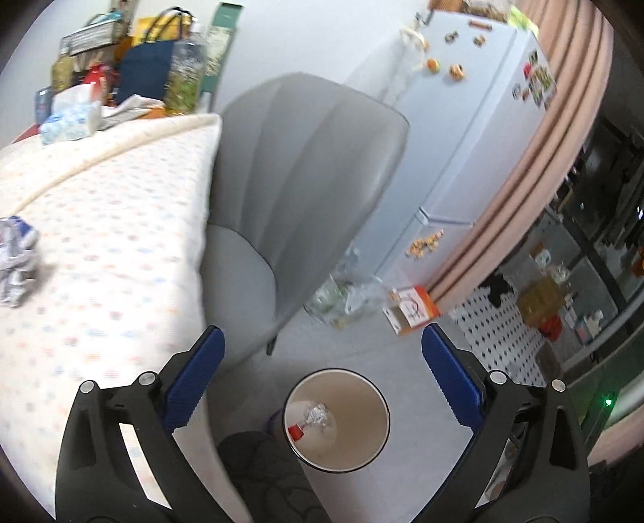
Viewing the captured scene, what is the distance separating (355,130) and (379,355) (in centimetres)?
93.3

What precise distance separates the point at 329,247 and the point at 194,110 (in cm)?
45.1

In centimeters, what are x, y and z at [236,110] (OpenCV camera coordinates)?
(-20.7, -35.9, 49.8)

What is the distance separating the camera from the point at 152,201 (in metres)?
0.23

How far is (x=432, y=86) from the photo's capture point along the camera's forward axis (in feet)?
2.27

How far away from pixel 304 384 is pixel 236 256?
13.58 inches

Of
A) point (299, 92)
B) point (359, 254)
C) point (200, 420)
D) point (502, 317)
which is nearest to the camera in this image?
point (200, 420)

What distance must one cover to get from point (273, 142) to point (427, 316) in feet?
3.51

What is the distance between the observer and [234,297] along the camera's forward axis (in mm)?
515

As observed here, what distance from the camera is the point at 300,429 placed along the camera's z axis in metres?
0.55

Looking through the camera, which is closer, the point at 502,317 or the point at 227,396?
the point at 227,396

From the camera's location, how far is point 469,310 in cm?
148.4

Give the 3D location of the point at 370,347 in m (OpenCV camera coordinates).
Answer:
(0.219, 0.402, 1.049)

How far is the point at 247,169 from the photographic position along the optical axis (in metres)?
0.56

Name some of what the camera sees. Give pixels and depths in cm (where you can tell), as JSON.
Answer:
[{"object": "round cream trash bin", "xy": [362, 382], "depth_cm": 50.5}, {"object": "red wrapper", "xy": [295, 431], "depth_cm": 54.6}, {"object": "crumpled clear wrapper", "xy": [317, 413]}, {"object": "dotted tablecloth", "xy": [113, 250], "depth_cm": 17.0}, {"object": "crumpled blue-and-white wrapper", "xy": [16, 262]}, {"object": "grey chair", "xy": [298, 193], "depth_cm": 51.3}]

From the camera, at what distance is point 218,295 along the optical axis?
0.50 m

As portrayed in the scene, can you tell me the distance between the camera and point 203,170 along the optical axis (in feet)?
1.04

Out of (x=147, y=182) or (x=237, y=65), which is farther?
(x=237, y=65)
